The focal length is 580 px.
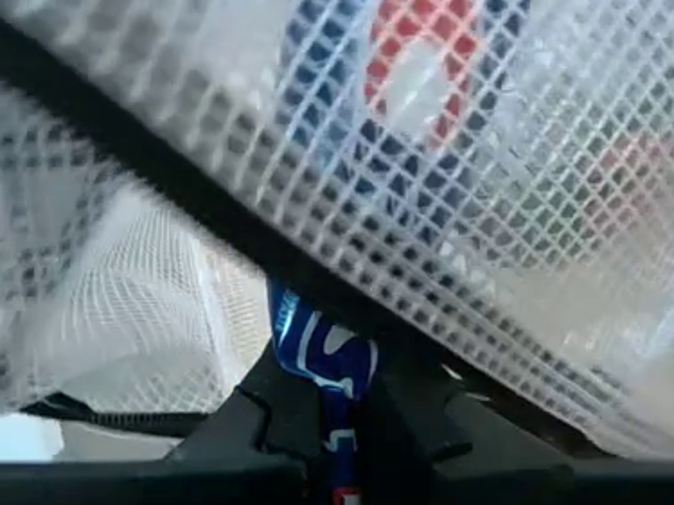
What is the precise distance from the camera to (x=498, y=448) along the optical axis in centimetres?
6.3

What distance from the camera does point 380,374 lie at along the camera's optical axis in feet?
0.261

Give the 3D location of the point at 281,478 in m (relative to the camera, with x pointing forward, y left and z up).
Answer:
(0.036, 0.003, -0.014)

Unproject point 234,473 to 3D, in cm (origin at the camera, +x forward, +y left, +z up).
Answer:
(3.5, 0.6, -1.4)

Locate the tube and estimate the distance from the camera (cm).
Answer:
[320, 374], 7.8 cm

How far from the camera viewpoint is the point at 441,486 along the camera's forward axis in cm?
5.5

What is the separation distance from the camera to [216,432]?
6.3cm

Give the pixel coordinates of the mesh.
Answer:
[430, 31]

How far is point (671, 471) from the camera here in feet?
0.124

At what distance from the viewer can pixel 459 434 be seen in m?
0.065

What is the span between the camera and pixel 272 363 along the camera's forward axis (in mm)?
81

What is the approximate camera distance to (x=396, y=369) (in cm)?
8.0
